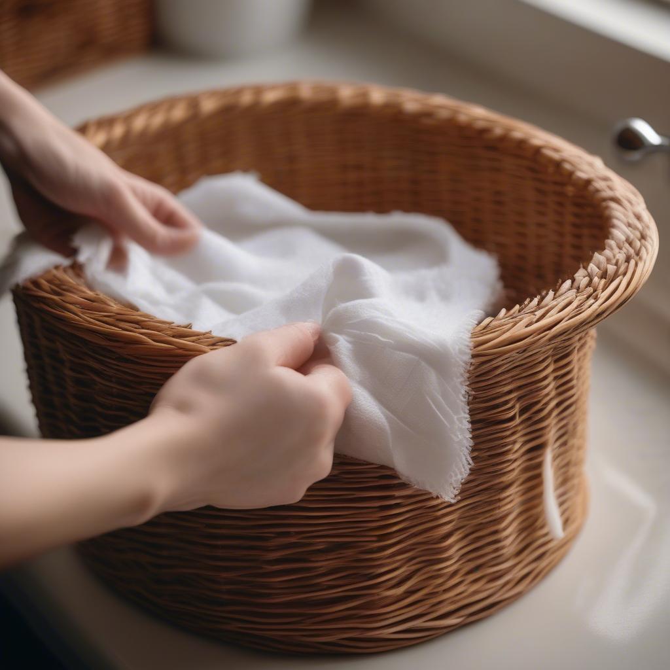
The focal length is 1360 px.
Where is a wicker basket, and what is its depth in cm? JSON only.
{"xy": [362, 510], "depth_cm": 63.6}
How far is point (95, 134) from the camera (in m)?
0.800
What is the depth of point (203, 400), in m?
0.560
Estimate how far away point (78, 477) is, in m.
0.521
